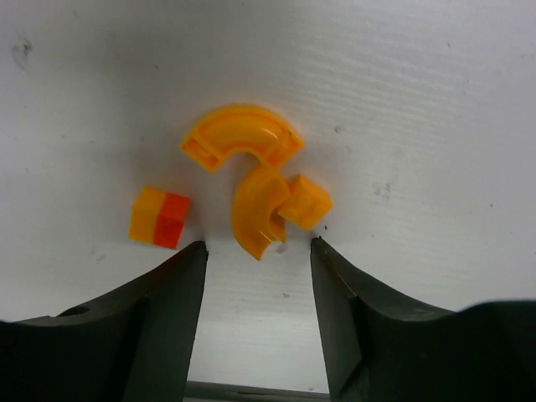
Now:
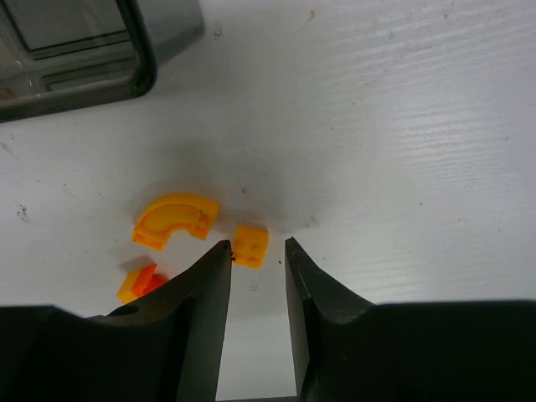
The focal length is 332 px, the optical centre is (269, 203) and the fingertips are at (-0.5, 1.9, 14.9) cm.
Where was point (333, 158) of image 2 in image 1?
[444, 127]
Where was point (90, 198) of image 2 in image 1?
[142, 69]
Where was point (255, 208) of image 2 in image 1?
[338, 153]
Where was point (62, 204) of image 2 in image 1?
[94, 63]
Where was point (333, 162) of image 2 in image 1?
[442, 131]
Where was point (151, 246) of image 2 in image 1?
[201, 161]
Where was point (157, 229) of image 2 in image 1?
[219, 141]
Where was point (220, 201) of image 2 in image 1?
[306, 131]
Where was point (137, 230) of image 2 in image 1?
[194, 135]
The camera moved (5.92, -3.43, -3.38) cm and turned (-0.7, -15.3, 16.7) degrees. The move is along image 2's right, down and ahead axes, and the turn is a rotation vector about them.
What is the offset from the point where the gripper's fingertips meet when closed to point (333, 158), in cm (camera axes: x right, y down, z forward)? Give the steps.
In image 1: (444, 127)
Lens distortion: small
Without the rotation = (444, 127) rotated by (0.7, 15.3, -16.7) degrees = (540, 36)
Shift in x = 540 - 333 = 207 px
Pixels from centre = 540 - 269 = 271 px
Depth = (focal length * move right - pixels from centre * move ahead) / shift = (332 * 5.92 - 271 * (-3.38)) / 207 = (1965.44 - (-915.98)) / 207 = 2881.42 / 207 = 13.9 cm
Right of the camera = (x - centre x) * depth / focal length = (333 - 269) * 13.9 / 332 = 2.7 cm
Down from the camera = (y - centre y) * depth / focal length = (158 - 203) * 13.9 / 332 = -1.9 cm
Offset = (right, down, depth) - fingertips = (2.7, -1.9, 13.9) - (-0.5, 1.9, 14.9) = (3.2, -3.8, -1.0) cm
Would the fingertips close on that exact spot? no
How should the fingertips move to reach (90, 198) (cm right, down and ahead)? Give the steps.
In image 1: (142, 69)
Lens distortion: small
Without the rotation = (142, 69) rotated by (0.7, 15.3, -16.7) degrees = (204, 101)
Shift in x = 204 - 90 = 114 px
Pixels from centre = 204 - 269 = -65 px
Depth = (focal length * move right - pixels from centre * move ahead) / shift = (332 * 5.92 - (-65) * (-3.38)) / 114 = (1965.44 - 219.7) / 114 = 1745.74 / 114 = 15.3 cm
Right of the camera = (x - centre x) * depth / focal length = (90 - 269) * 15.3 / 332 = -8.2 cm
Down from the camera = (y - centre y) * depth / focal length = (198 - 203) * 15.3 / 332 = -0.2 cm
Offset = (right, down, depth) - fingertips = (-8.2, -0.2, 15.3) - (-0.5, 1.9, 14.9) = (-7.7, -2.1, 0.4) cm
Would the fingertips close on that exact spot? no
